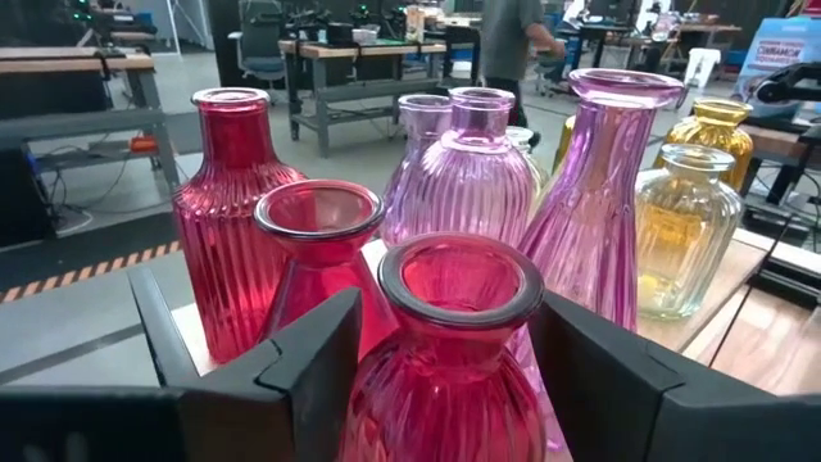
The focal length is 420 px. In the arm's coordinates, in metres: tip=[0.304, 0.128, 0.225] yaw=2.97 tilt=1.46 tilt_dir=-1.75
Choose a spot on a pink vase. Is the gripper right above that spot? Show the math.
Pink vase: at (321, 216)
Spot straight below the gripper: (451, 306)
Error right in the picture ≈ -0.042 m
Error up in the picture ≈ 0.041 m
Picture right, in the arm's axes = (cos(yaw), sin(yaw)) = (cos(2.97), sin(2.97)) = (-0.985, 0.171)
Picture up, in the arm's axes = (-sin(yaw), cos(yaw)) = (-0.171, -0.985)
Move = error right × picture right + error up × picture up = -0.042 × (-0.985, 0.171) + 0.041 × (-0.171, -0.985) = (0.034, -0.048) m
Target = tip + move = (0.304, 0.128) + (0.034, -0.048) = (0.338, 0.080) m
Length of the move = √(0.034² + (-0.048)²) = 0.059 m
Lined up (within 0.02 m)? 0.059 ≥ 0.02, so no
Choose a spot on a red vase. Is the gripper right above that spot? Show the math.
Red vase: at (235, 261)
Spot straight below the gripper: (451, 306)
Error right in the picture ≈ -0.084 m
Error up in the picture ≈ 0.063 m
Picture right, in the arm's axes = (cos(yaw), sin(yaw)) = (cos(2.97), sin(2.97)) = (-0.985, 0.171)
Picture up, in the arm's axes = (-sin(yaw), cos(yaw)) = (-0.171, -0.985)
Move = error right × picture right + error up × picture up = -0.084 × (-0.985, 0.171) + 0.063 × (-0.171, -0.985) = (0.072, -0.076) m
Target = tip + move = (0.304, 0.128) + (0.072, -0.076) = (0.376, 0.052) m
Length of the move = √(0.072² + (-0.076)²) = 0.105 m
Lined up (within 0.02 m)? 0.105 ≥ 0.02, so no
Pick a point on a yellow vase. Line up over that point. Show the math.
Yellow vase: at (708, 128)
Spot straight below the gripper: (451, 306)
Error right in the picture ≈ 0.187 m
Error up in the picture ≈ 0.190 m
Picture right, in the arm's axes = (cos(yaw), sin(yaw)) = (cos(2.97), sin(2.97)) = (-0.985, 0.171)
Picture up, in the arm's axes = (-sin(yaw), cos(yaw)) = (-0.171, -0.985)
Move = error right × picture right + error up × picture up = 0.187 × (-0.985, 0.171) + 0.190 × (-0.171, -0.985) = (-0.217, -0.155) m
Target = tip + move = (0.304, 0.128) + (-0.217, -0.155) = (0.087, -0.027) m
Length of the move = √((-0.217)² + (-0.155)²) = 0.267 m
Lined up before the move (within 0.02 m)? 0.267 ≥ 0.02, so no
